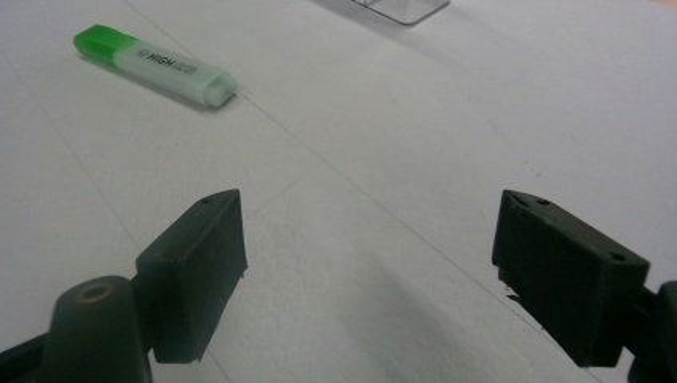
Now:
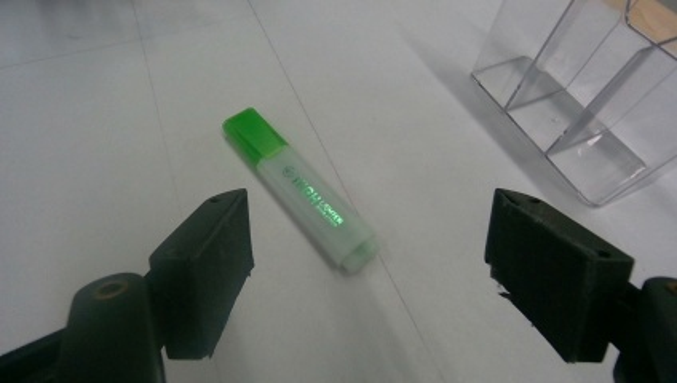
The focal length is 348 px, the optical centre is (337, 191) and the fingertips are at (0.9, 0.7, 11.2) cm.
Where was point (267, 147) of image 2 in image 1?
[119, 43]
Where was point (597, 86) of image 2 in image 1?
out of view
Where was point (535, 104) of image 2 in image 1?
out of view
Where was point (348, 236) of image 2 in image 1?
[204, 76]
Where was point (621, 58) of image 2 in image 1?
out of view
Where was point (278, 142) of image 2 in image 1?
[129, 39]
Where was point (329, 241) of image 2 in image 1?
[189, 86]
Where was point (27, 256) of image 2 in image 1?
out of view
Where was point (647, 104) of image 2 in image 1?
out of view
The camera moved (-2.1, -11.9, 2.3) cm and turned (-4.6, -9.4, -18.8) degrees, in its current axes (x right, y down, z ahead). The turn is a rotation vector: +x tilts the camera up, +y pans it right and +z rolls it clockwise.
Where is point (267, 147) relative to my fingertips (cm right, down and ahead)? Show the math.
Match in image 1: (119, 43)
Lens distortion: small
Without the rotation = (119, 43) rotated by (4.6, 9.4, 18.8) degrees = (243, -31)
Disparity in y = -31 − 147 = -178 px
Pixels from centre = -31 − 191 = -222 px
Depth = (focal length × move down − pixels from centre × move ahead) / disparity = (348 × (-11.9) − (-222) × 2.3) / (-178) = (-4141.2 − (-510.6)) / (-178) = -3630.6 / (-178) = 20.4 cm
Right of the camera = (x − centre x) × depth / focal length = (267 − 337) × 20.4 / 348 = -4.1 cm
Down from the camera = (y − centre y) × depth / focal length = (147 − 191) × 20.4 / 348 = -2.6 cm
From the fingertips = (right, down, depth) − fingertips = (-4.1, -2.6, 20.4) − (0.9, 0.7, 11.2) = (-5.0, -3.3, 9.2) cm
Between the fingers? no
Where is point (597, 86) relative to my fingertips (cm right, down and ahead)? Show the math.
Match in image 1: out of view, so can't triangulate
Estimated depth ≈ 17.9 cm
Right of the camera = (x − centre x) × depth / focal length = (597 − 337) × 17.9 / 348 = 13.4 cm
Down from the camera = (y − centre y) × depth / focal length = (86 − 191) × 17.9 / 348 = -5.4 cm
From the fingertips = (right, down, depth) − fingertips = (13.4, -5.4, 17.9) − (0.9, 0.7, 11.2) = (12.5, -6.1, 6.7) cm
Between the fingers? no
